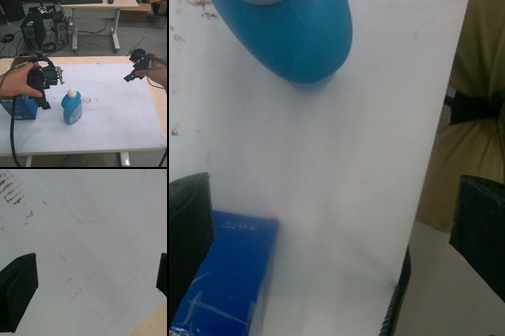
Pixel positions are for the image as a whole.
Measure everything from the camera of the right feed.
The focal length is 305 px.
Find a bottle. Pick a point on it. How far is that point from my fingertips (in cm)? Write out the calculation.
Where the fingertips would meet: pixel (328, 188), depth ≈ 11.4 cm
Bottle: pixel (295, 35), depth ≈ 12.5 cm
Forward = object depth − fingertip depth = 12.5 − 11.4 = 1.1 cm
Right of the fingertips ≈ -1.2 cm
Down from the fingertips ≈ -6.2 cm
Straight-line distance = √(forward² + right² + down²) = √(1.1² + (-1.2)² + (-6.2)²) = 6.4 cm
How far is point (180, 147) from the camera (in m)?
0.31
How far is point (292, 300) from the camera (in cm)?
34.6
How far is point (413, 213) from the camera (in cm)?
32.1
